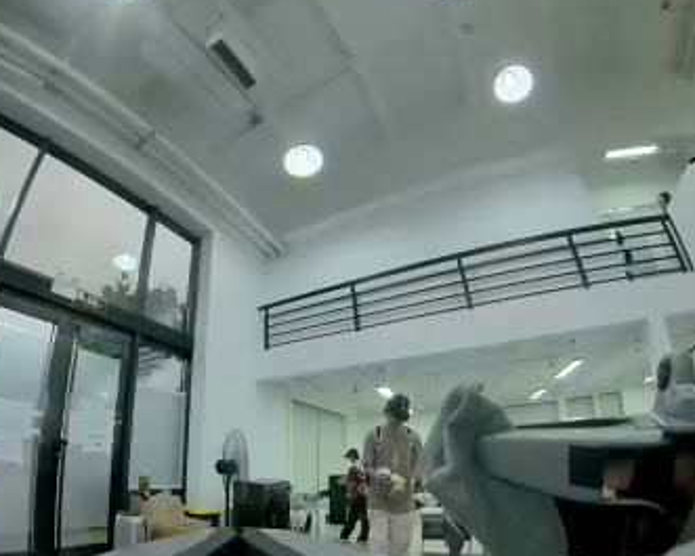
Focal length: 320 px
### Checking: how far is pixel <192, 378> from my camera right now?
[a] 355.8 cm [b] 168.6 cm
[a] 355.8 cm

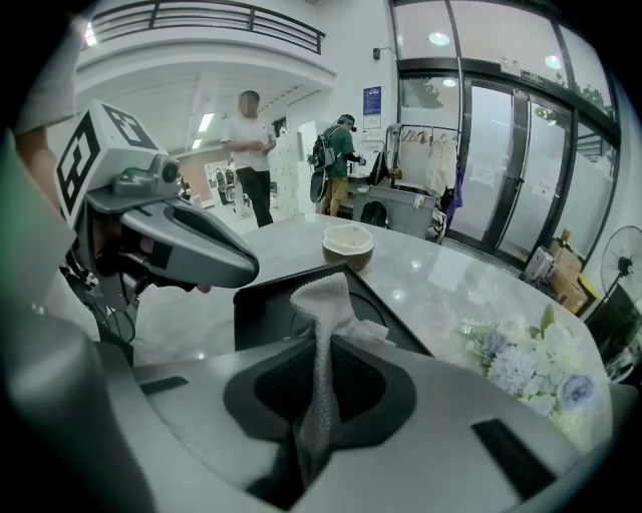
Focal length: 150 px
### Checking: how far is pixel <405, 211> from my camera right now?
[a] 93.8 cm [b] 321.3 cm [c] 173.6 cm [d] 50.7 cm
[c] 173.6 cm

